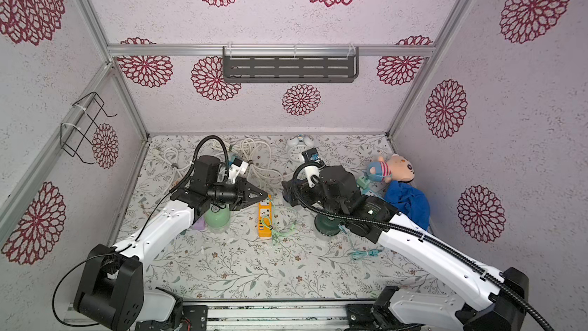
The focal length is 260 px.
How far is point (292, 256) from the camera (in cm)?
87.6
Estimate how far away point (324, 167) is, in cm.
61.8
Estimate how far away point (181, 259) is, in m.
0.871
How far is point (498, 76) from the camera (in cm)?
73.3
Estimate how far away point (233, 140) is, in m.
1.224
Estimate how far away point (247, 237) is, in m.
0.918
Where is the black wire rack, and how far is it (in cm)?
(79, 136), 77.5 cm
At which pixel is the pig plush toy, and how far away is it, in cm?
(398, 169), 101.4 cm
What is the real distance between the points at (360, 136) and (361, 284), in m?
0.677
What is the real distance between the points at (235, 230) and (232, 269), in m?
0.136
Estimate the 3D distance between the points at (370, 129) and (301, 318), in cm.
90.1
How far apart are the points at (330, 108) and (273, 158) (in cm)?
34.6
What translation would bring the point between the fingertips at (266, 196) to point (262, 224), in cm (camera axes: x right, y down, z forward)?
-0.9, 11.8, 14.2
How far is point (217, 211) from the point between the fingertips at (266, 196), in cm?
19.7
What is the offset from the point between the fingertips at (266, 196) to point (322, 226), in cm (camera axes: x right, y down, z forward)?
18.4, 10.9, 8.8
